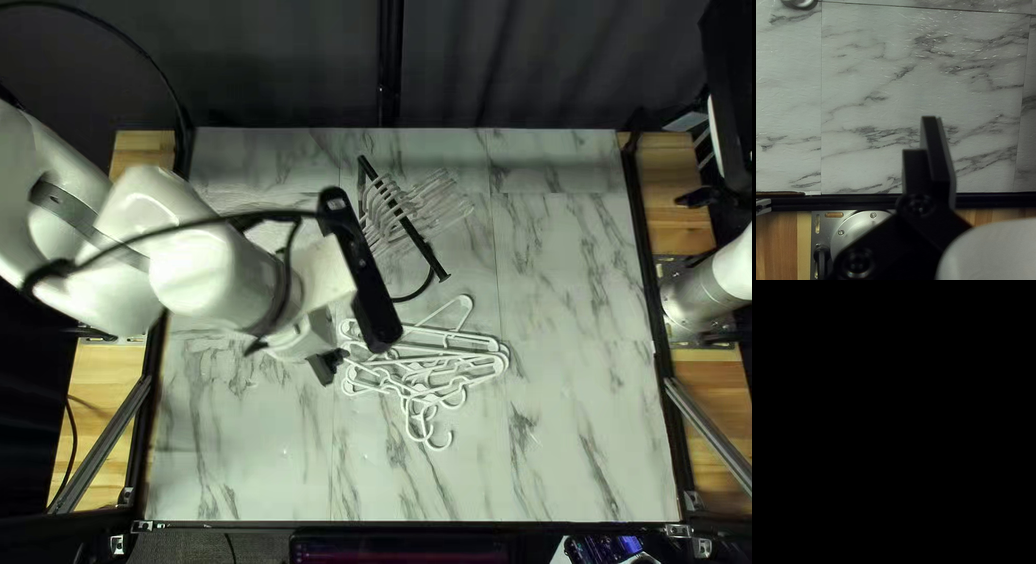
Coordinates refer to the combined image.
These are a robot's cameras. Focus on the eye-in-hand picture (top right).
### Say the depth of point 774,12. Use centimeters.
Its depth is about 52.7 centimeters.

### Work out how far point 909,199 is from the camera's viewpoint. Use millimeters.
It's roughly 106 millimeters from the lens.

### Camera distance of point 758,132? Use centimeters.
About 55.7 centimeters from the camera.

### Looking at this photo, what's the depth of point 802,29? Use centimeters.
About 53.8 centimeters from the camera.

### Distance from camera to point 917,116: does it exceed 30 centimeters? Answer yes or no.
Yes

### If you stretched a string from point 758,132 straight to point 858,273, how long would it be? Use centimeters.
Around 50.5 centimeters, point to point.

